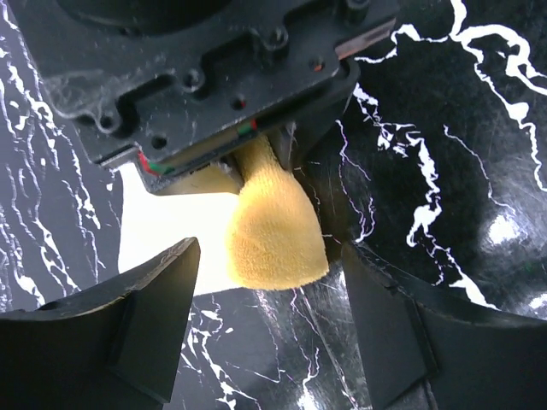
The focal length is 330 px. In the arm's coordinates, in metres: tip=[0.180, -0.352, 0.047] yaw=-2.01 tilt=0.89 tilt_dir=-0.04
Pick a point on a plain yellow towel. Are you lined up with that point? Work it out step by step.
Plain yellow towel: at (274, 238)
Spot straight below the gripper: (270, 251)
Error right in the picture ~ 0.006 m
Error up in the picture ~ 0.007 m
Picture right, in the arm's axes = (cos(yaw), sin(yaw)) = (cos(-2.01), sin(-2.01)) = (-0.425, -0.905)
Picture up, in the arm's axes = (-sin(yaw), cos(yaw)) = (0.905, -0.425)
Move = error right * picture right + error up * picture up = 0.006 * (-0.425, -0.905) + 0.007 * (0.905, -0.425) = (0.004, -0.008) m
Goal = tip + move = (0.180, -0.352) + (0.004, -0.008) = (0.184, -0.360) m
Length of the move = sqrt(0.004**2 + (-0.008)**2) = 0.009 m
Lined up (within 0.02 m)? 0.009 < 0.02, so yes
